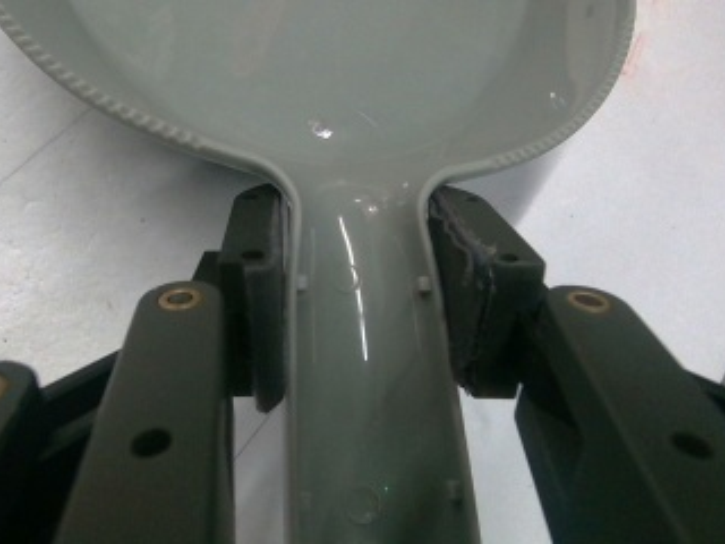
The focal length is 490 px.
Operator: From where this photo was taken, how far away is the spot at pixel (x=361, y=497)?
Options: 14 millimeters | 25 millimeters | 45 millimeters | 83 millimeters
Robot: 83 millimeters
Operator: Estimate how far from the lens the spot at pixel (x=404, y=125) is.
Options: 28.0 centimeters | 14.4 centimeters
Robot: 14.4 centimeters
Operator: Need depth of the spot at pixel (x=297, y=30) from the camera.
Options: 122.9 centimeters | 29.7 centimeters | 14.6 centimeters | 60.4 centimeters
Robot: 14.6 centimeters
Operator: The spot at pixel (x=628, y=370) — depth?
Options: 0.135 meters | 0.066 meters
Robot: 0.066 meters
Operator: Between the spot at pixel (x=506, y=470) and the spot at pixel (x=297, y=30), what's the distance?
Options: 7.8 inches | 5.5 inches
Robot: 5.5 inches
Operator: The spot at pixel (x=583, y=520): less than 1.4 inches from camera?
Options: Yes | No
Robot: No
